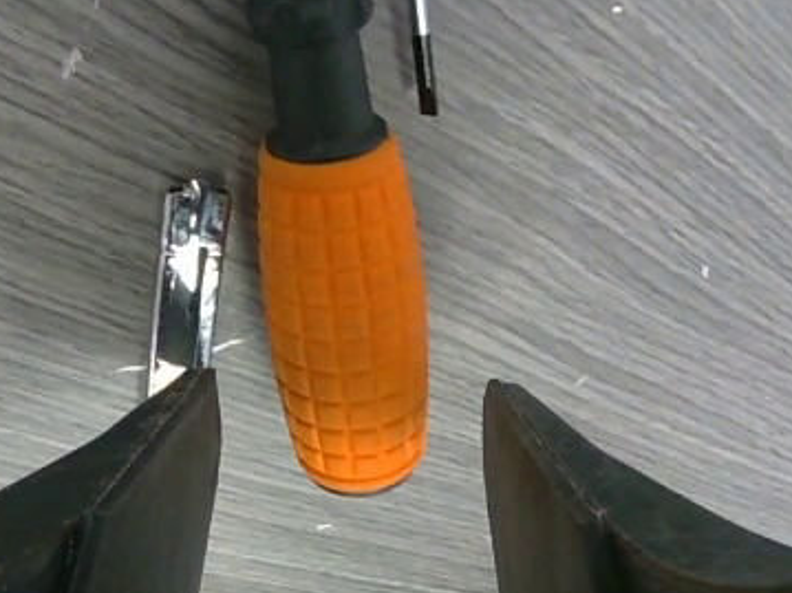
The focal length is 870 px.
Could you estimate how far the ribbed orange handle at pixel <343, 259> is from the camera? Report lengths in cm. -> Depth: 13 centimetres.
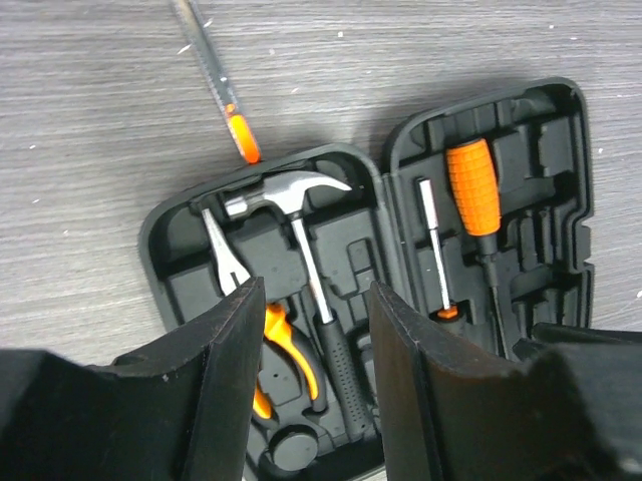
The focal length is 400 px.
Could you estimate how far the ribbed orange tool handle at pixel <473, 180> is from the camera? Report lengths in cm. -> Depth: 25 centimetres.
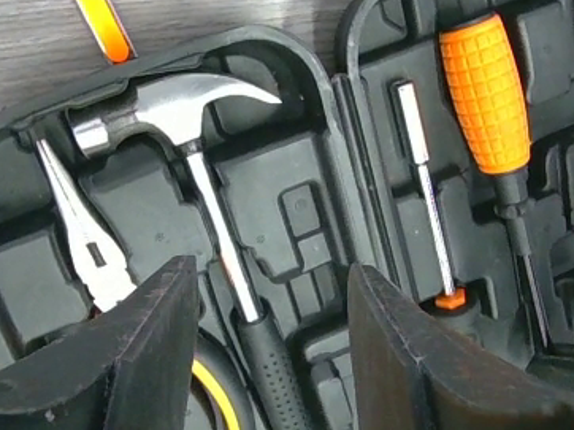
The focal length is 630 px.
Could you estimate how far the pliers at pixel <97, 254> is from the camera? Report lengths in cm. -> Depth: 23 centimetres.
